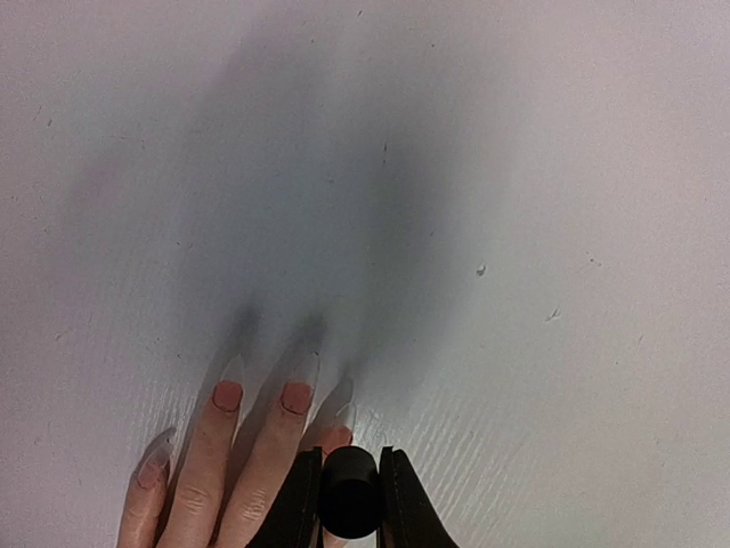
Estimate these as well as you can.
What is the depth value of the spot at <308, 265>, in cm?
14.5

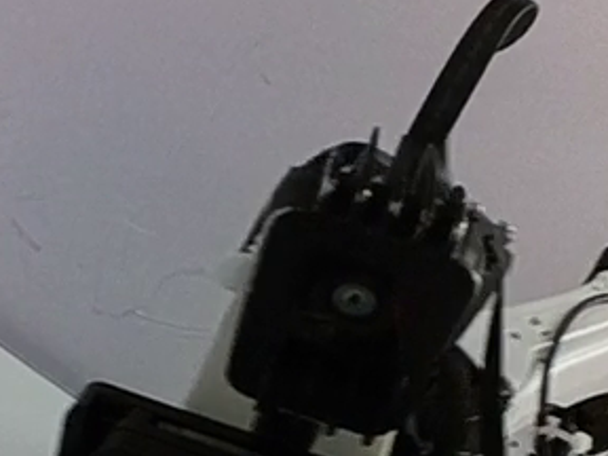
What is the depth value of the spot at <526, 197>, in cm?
68.4

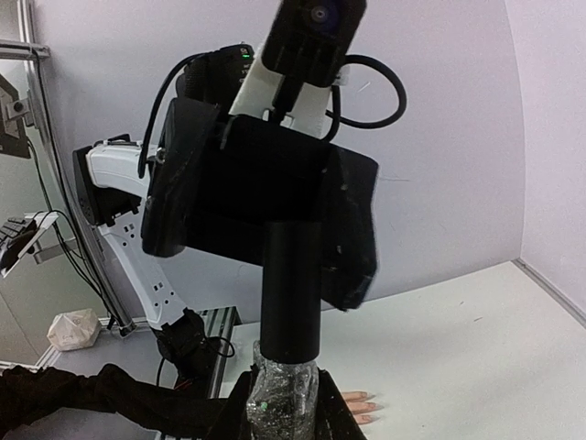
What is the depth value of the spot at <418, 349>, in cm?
50.5

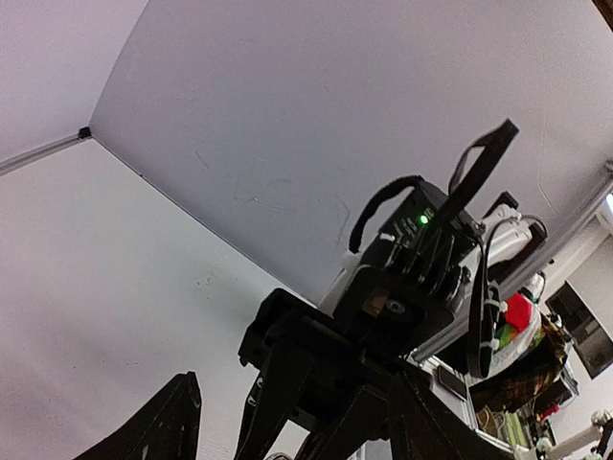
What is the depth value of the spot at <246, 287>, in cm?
63.9

